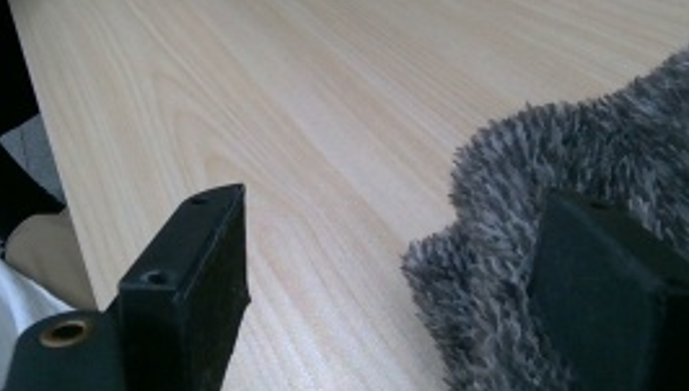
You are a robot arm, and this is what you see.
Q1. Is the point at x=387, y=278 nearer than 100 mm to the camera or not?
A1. no

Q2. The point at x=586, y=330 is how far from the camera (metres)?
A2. The point at x=586, y=330 sits about 0.076 m away.

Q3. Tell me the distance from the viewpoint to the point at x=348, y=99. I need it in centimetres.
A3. Depth: 22.1 cm.

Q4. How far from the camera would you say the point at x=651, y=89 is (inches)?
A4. About 4.8 in from the camera.

